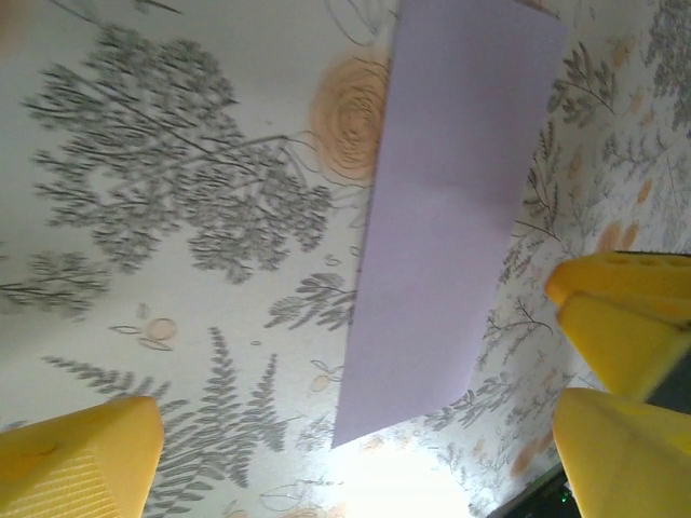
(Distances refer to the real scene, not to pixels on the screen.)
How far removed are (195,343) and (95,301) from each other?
0.033 meters

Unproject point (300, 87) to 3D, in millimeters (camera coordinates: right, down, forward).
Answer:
(-14, -51, 124)

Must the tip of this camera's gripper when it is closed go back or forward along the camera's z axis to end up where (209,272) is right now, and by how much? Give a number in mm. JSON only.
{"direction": "forward", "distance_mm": 33}

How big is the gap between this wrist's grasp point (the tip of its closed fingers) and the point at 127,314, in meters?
0.070

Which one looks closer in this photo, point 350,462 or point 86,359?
point 86,359

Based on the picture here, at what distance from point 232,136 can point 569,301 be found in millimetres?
129

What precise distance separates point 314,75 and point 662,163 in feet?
1.068

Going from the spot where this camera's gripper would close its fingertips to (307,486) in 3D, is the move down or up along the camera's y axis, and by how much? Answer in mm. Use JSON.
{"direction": "down", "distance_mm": 71}

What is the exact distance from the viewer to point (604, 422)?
7.6 cm

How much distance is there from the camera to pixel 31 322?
10.3cm

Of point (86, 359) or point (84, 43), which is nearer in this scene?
point (84, 43)

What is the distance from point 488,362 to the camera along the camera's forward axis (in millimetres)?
262

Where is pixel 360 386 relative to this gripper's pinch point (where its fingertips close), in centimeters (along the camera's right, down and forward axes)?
(0.3, 2.4, 9.8)

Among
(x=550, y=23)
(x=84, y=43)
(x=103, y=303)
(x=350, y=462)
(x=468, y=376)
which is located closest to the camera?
(x=84, y=43)

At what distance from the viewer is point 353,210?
0.152 metres

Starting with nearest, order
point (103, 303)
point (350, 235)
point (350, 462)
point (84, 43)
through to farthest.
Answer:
1. point (84, 43)
2. point (103, 303)
3. point (350, 235)
4. point (350, 462)

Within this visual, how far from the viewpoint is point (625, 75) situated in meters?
0.239

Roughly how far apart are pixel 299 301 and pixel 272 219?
34mm

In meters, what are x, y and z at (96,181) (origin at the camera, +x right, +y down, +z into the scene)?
(-0.061, -0.019, 0.100)

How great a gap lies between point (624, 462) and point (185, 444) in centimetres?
13.0

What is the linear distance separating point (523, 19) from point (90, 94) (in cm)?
16.3

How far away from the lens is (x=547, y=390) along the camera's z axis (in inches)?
13.76

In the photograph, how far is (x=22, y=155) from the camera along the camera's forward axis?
90 millimetres

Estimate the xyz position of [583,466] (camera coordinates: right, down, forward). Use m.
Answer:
(0.047, 0.041, 0.083)

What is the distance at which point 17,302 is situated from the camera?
0.099m

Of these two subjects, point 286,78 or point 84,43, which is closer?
point 84,43

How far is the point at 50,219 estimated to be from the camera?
9.7 centimetres
